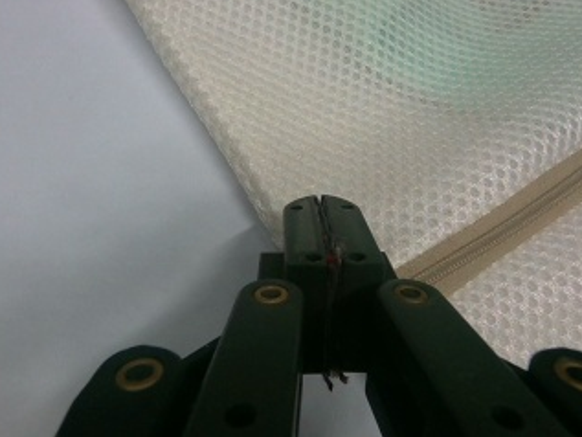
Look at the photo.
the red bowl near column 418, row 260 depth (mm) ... not in frame
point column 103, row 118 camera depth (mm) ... 127
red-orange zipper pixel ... not in frame
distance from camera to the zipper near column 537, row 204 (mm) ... 116
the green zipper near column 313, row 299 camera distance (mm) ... no green zipper visible
